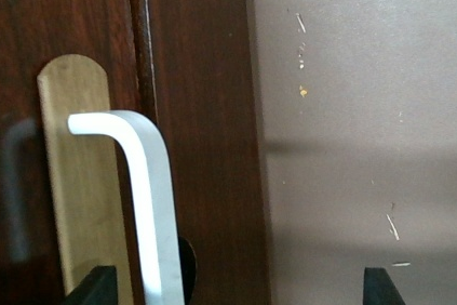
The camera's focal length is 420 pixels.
Q1. Estimate the distance between the fingertips and the bar at (159, 244). (Unit: m) Reply in plain English.
A1. Measured from the fingertips, the bar at (159, 244) is 0.042 metres away.

